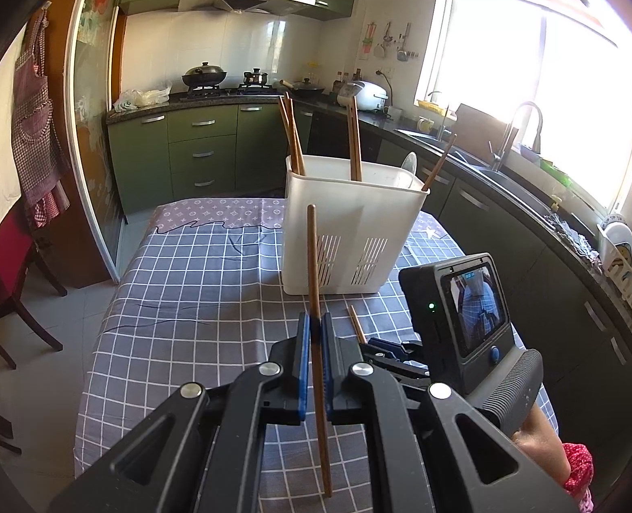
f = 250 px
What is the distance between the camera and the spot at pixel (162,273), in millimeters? 295 mm
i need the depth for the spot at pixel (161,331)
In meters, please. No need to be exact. 0.23 m
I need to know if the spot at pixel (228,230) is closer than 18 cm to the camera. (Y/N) N
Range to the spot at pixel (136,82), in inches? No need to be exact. 45 in
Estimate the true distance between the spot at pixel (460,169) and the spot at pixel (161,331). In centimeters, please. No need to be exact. 93 cm
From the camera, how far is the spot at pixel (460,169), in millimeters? 727 mm
